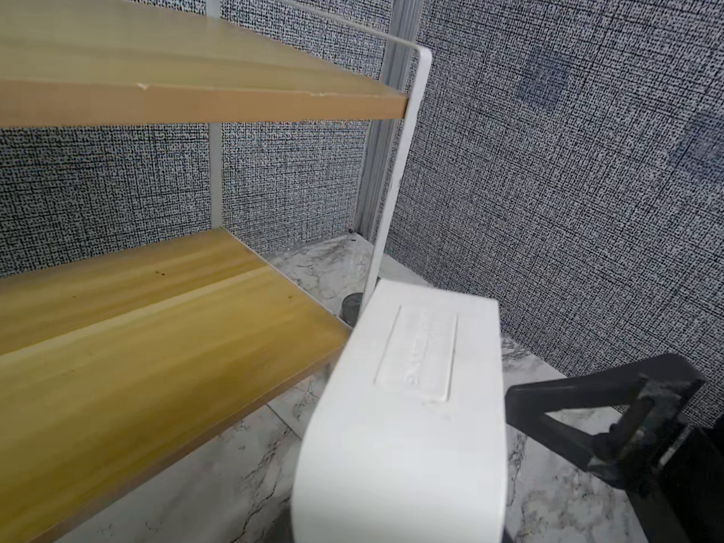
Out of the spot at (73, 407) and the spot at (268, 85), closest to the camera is the spot at (268, 85).
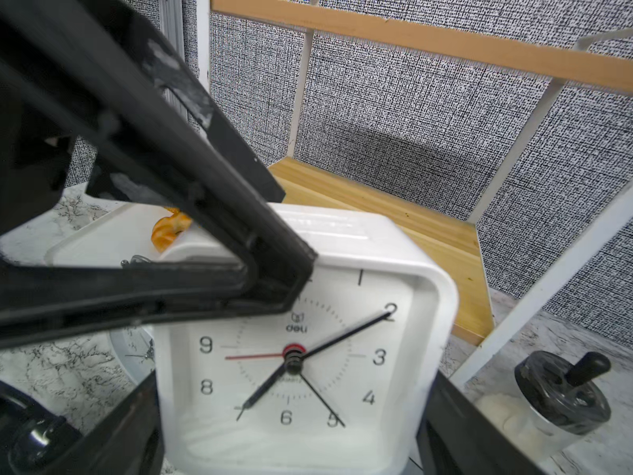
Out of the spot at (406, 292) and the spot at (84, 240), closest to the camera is the spot at (406, 292).
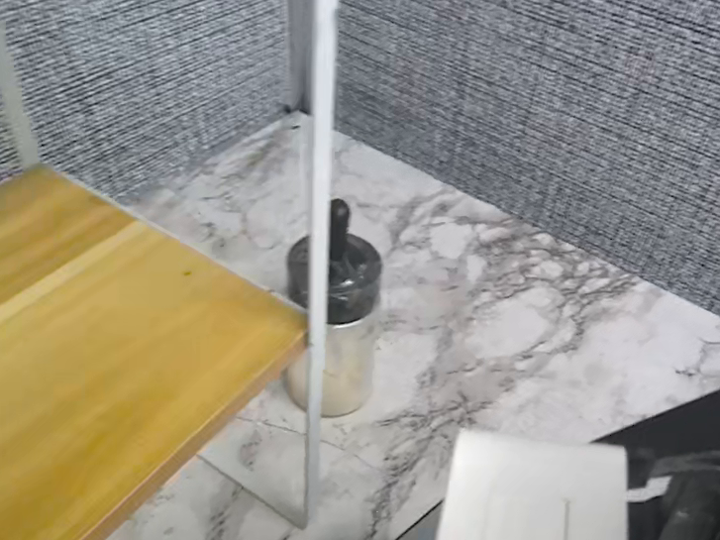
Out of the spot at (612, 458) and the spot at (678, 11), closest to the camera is the spot at (612, 458).
